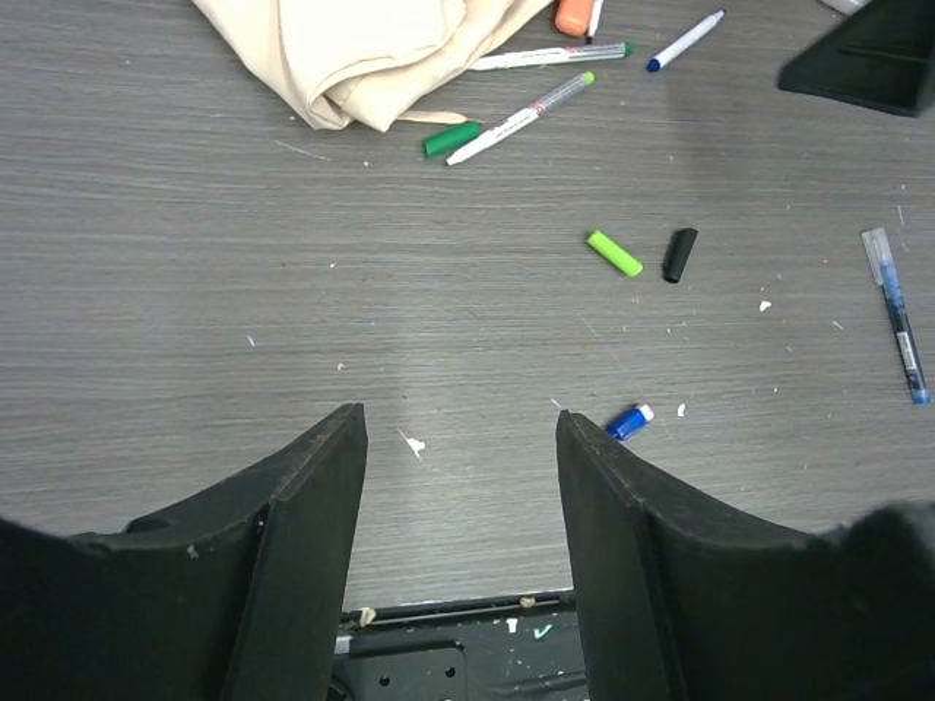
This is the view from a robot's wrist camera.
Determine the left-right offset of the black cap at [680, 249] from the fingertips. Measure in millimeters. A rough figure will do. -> Right by 153 mm.
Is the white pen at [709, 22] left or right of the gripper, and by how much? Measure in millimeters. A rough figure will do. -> Right by 187 mm.
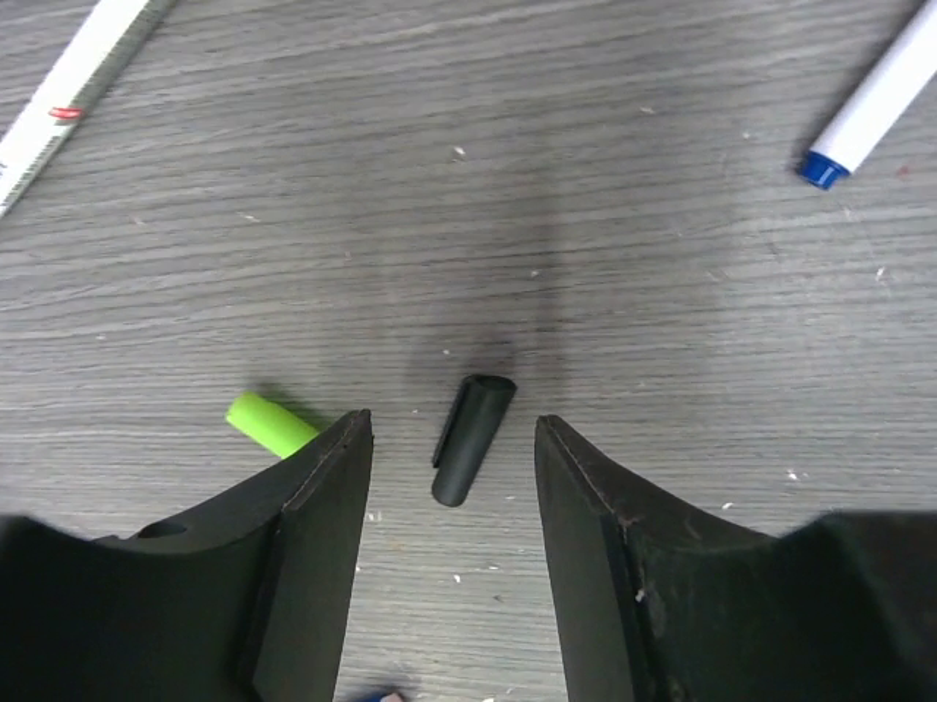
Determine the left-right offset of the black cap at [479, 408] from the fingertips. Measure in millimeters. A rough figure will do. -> Right by 7 mm.
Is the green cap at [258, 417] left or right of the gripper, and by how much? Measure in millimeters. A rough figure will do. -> Left by 57 mm.
